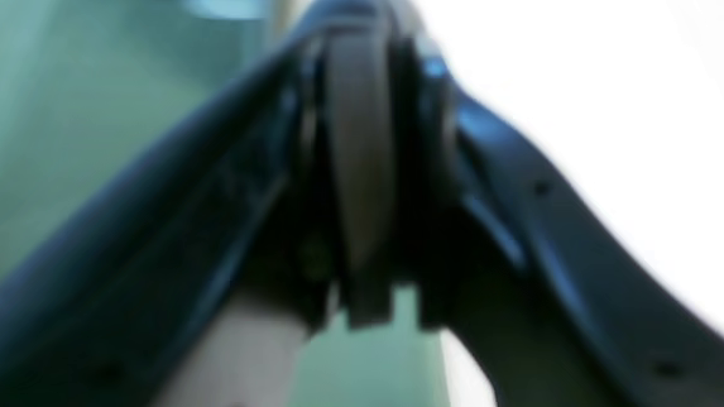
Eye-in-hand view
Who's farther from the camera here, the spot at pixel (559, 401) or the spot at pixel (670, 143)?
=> spot at pixel (670, 143)
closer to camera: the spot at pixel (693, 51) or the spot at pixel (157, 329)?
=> spot at pixel (157, 329)
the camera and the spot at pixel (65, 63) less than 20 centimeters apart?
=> No
